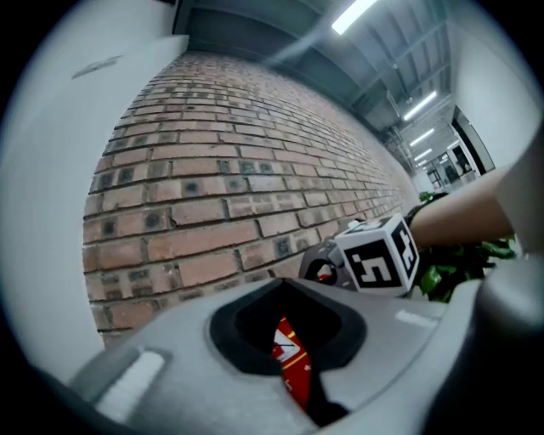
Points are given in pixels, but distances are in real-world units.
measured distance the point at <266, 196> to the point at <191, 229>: 8 inches
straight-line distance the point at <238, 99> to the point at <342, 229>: 26 inches
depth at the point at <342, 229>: 7 inches
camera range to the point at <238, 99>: 18 inches
